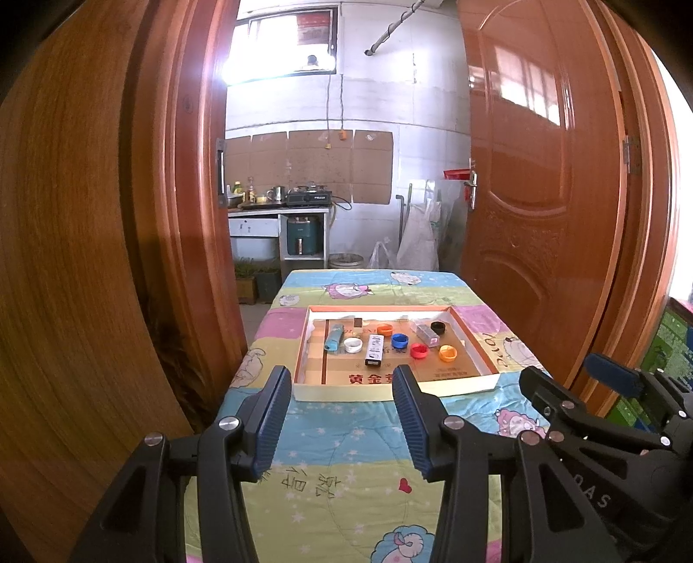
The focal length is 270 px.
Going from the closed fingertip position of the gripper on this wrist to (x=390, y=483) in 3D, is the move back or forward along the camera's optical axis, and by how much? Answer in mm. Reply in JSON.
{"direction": "forward", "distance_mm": 100}

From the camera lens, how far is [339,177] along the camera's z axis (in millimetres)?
2078

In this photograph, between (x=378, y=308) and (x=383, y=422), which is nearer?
(x=383, y=422)

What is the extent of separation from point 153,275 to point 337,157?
6.987ft

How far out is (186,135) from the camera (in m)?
0.222

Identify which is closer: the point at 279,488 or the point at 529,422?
the point at 279,488

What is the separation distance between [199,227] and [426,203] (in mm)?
1449

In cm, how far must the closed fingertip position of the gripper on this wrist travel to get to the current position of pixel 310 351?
31.4

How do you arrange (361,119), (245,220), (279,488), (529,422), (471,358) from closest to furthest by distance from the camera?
1. (279,488)
2. (529,422)
3. (471,358)
4. (245,220)
5. (361,119)

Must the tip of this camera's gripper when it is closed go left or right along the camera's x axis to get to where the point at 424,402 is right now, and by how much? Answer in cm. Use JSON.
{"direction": "right", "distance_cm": 3.0}

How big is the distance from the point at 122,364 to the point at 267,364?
0.835 ft

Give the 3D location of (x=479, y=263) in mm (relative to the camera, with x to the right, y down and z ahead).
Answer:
(604, -178, 1077)

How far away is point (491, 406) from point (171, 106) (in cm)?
55.5

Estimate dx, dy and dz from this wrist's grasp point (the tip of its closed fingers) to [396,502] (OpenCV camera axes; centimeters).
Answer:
(5.2, 16.6, 7.8)

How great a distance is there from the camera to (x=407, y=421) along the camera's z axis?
0.094m

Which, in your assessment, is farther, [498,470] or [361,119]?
[361,119]

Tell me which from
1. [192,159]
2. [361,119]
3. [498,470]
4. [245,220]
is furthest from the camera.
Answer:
[361,119]

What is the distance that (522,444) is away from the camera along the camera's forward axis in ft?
0.200

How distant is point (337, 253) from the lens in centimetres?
231.0

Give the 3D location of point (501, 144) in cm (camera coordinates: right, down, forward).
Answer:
(61.0, -61.4, 76.6)

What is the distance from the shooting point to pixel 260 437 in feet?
0.242

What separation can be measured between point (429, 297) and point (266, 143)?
81.69 inches

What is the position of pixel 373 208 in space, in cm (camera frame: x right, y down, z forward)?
(24.7, -80.7, 218.6)

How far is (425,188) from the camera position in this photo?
6.905 feet

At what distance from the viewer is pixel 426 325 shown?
51.7 centimetres

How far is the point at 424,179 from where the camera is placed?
82.04 inches

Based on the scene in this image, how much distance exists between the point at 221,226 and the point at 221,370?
21.0cm
